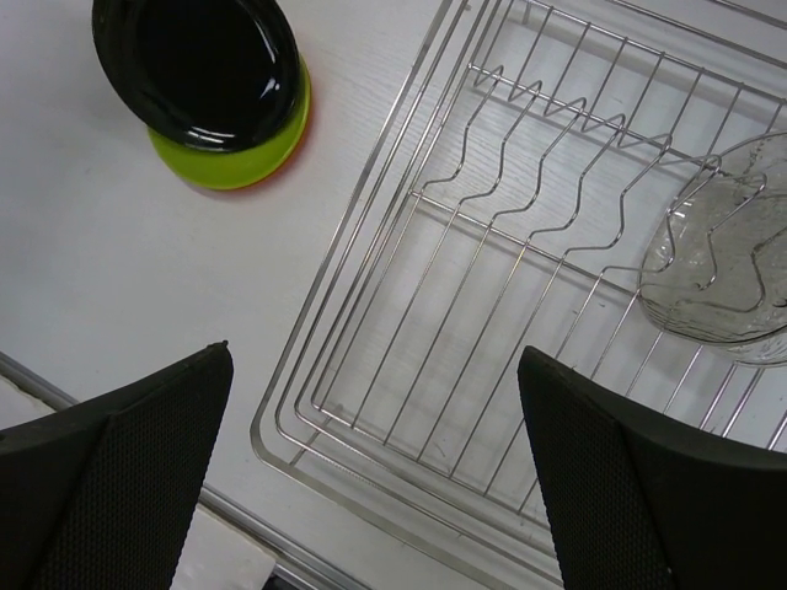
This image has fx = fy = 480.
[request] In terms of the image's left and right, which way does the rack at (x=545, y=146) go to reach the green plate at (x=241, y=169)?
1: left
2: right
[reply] 1
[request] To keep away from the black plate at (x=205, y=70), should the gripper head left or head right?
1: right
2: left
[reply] 1
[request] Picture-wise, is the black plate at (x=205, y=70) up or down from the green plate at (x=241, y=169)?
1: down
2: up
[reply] 2
